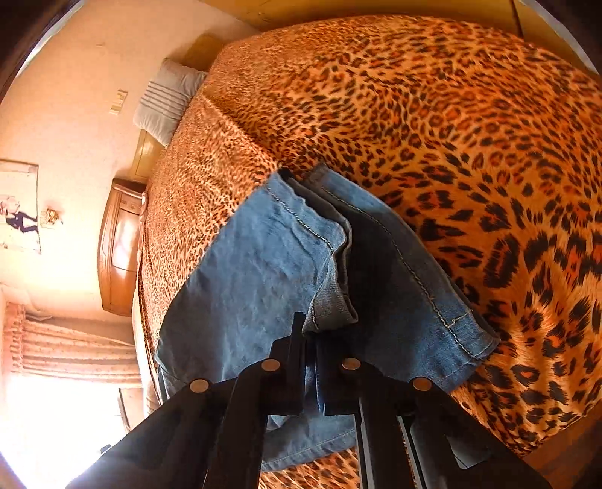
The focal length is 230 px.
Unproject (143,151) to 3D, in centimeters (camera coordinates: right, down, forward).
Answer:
(-116.3, -75.0, 121.9)

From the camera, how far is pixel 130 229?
1515mm

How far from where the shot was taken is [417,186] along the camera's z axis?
0.479ft

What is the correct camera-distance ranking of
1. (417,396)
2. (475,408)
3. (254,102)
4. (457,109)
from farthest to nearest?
(254,102), (457,109), (475,408), (417,396)

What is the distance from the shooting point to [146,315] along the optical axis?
712 mm

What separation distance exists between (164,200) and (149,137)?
985 millimetres

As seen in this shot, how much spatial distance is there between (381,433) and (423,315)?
0.285ft

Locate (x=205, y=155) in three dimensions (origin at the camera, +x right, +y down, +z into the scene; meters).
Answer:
(-0.232, -0.231, 0.459)

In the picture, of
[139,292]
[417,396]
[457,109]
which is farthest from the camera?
[139,292]

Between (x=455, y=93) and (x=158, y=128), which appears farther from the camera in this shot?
(x=158, y=128)

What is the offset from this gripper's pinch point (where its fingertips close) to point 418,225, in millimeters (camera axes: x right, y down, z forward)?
(74, -57, 13)

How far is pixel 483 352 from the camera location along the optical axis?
0.09 metres

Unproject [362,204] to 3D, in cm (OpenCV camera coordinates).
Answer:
(3.8, -3.6, 15.3)

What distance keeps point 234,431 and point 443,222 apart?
6.02 inches

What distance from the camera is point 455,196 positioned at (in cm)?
12.5

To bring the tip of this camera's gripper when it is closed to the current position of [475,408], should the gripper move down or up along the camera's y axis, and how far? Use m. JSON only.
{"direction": "down", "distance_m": 0.060}

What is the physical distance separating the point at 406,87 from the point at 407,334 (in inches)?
8.15

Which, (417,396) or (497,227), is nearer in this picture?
(417,396)

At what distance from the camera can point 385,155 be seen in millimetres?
167

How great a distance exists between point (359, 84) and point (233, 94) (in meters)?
0.40

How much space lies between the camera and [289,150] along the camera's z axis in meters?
0.25

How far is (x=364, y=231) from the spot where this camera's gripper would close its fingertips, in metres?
0.07

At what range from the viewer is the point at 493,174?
10.6 centimetres

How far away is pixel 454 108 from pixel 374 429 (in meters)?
0.20

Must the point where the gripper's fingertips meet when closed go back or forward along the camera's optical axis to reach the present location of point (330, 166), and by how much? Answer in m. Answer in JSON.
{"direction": "forward", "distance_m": 0.077}

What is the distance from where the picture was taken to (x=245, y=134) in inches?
12.20

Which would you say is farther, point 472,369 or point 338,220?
point 338,220
